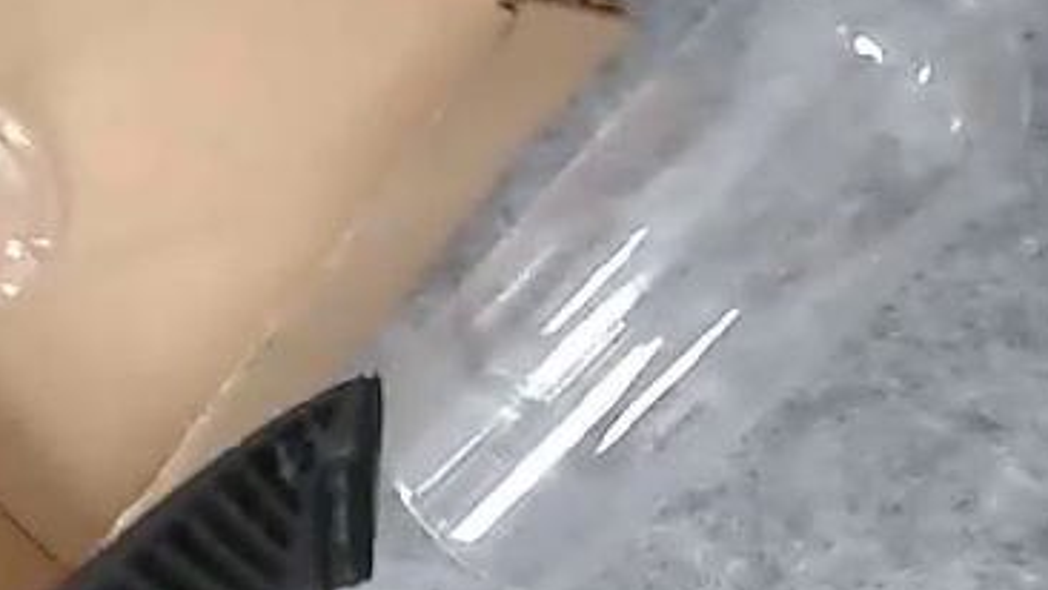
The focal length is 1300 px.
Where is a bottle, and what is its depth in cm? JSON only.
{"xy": [831, 124], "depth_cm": 18.8}
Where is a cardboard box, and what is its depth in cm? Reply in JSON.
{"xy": [284, 30], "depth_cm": 21.7}
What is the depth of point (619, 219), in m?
0.204
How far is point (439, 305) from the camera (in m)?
0.219
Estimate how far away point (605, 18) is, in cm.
18.3
